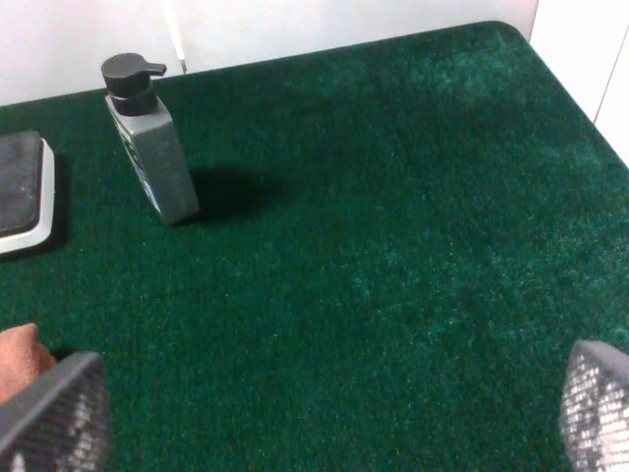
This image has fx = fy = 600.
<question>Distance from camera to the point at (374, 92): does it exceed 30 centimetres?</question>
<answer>Yes</answer>
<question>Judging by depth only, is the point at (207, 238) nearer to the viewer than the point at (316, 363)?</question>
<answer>No</answer>
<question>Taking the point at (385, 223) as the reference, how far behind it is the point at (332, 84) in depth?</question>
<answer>13.2 centimetres</answer>
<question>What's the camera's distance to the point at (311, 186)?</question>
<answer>53.0 centimetres</answer>
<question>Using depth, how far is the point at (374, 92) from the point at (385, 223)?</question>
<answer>18.1 centimetres</answer>
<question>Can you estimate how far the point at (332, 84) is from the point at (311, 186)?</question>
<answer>15.3 centimetres</answer>
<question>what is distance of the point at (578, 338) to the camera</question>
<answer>41.7 centimetres</answer>
